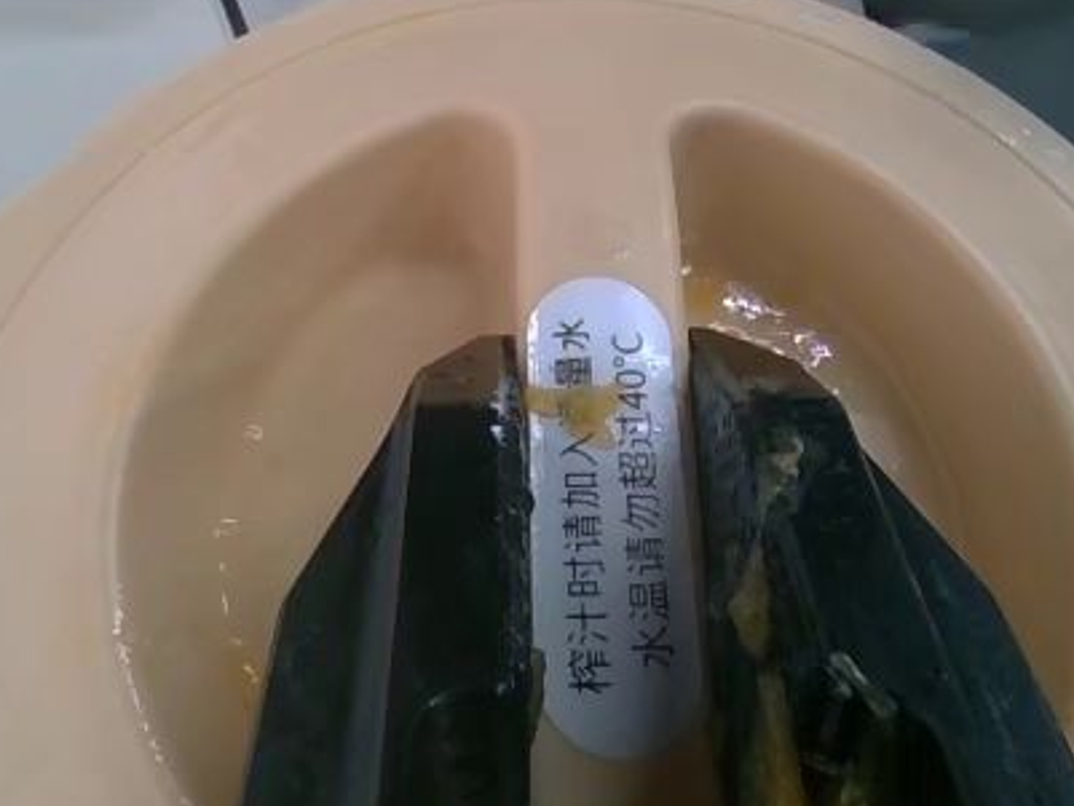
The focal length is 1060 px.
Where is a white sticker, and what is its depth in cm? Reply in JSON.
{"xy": [614, 569], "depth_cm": 8.2}
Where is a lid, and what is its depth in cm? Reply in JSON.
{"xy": [108, 429], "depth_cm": 9.8}
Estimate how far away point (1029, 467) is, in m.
0.099
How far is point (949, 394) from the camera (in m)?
0.109
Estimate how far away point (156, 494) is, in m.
0.099
